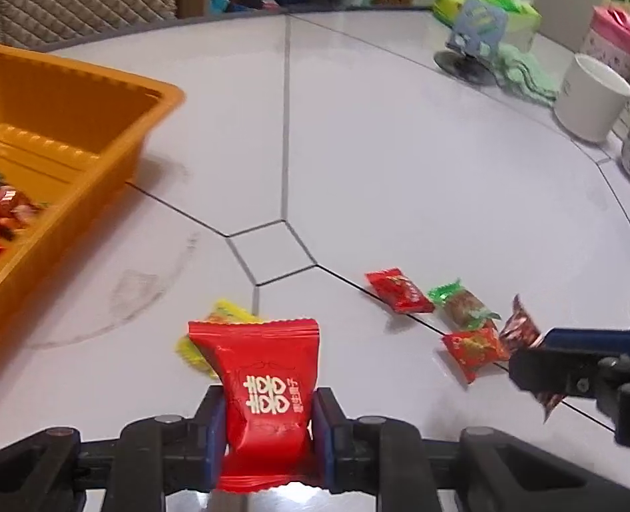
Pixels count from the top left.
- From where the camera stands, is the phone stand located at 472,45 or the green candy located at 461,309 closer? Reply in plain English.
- The closer one is the green candy.
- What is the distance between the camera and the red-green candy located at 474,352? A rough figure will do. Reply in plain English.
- 0.29 m.
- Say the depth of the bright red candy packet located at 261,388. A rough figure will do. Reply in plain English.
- It's roughly 0.15 m from the lens.
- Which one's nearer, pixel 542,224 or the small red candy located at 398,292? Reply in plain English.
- The small red candy located at 398,292, by the look of it.
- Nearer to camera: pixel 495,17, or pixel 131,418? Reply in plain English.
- Pixel 131,418, I think.
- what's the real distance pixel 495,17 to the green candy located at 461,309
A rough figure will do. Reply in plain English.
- Looks like 0.41 m.
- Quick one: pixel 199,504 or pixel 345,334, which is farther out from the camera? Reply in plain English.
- The farther one is pixel 345,334.
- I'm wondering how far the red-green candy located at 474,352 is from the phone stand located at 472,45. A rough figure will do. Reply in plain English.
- Just about 0.42 m.
